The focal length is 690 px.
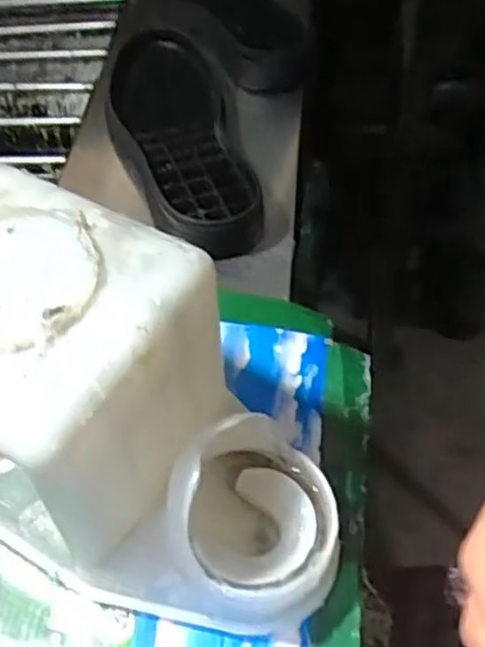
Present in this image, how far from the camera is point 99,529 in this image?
0.330 metres

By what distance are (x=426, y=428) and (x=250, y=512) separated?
0.902 m

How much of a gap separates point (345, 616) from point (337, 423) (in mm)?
127

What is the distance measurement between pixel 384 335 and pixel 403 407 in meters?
0.139

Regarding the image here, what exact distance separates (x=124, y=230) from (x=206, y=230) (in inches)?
7.83

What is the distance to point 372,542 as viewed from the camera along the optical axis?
1.166 m

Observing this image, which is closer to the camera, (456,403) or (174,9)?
(174,9)

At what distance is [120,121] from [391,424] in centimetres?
80.3

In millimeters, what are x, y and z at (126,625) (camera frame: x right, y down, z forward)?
(-63, 164, 370)

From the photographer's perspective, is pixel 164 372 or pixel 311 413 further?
pixel 311 413

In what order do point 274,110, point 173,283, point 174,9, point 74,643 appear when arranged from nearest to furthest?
point 173,283
point 74,643
point 274,110
point 174,9

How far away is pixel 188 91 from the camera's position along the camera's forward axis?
2.177 ft

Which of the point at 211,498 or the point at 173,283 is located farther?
the point at 211,498

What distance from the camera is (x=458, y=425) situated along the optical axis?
122.9cm

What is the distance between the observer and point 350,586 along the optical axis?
0.370 m

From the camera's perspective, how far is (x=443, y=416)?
4.129 feet

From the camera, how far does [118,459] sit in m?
0.307

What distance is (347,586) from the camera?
37.1 cm

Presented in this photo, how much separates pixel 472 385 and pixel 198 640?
3.331 feet

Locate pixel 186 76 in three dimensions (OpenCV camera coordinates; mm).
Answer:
(-55, -241, 690)

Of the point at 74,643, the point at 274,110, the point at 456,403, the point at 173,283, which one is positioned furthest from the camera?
the point at 456,403

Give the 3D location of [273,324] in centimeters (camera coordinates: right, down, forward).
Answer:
(2.2, 0.1, 50.2)

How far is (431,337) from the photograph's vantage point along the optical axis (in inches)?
50.89
